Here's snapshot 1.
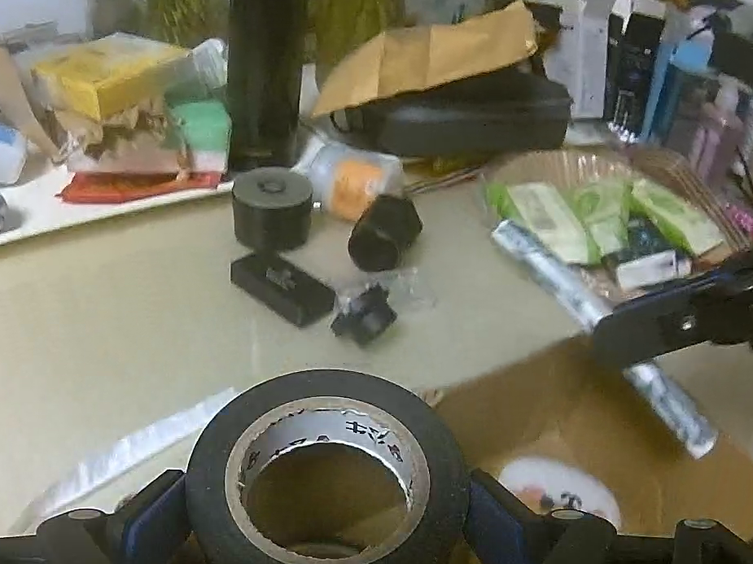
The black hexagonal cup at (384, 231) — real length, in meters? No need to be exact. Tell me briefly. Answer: It measures roughly 0.06 meters.
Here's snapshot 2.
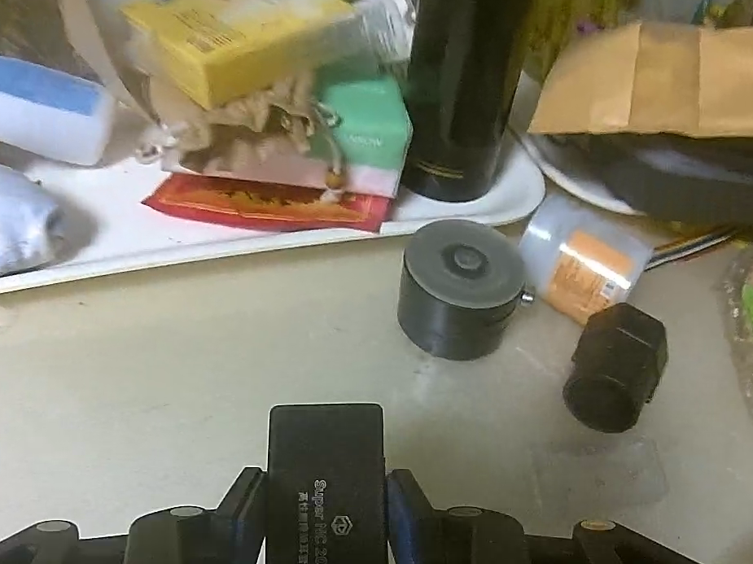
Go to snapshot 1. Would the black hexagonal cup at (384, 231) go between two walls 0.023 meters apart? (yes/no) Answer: No
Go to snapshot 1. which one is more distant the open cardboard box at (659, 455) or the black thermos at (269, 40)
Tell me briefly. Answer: the black thermos
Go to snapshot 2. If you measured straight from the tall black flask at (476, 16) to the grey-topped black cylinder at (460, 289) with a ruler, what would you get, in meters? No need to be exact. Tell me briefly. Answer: 0.15 meters
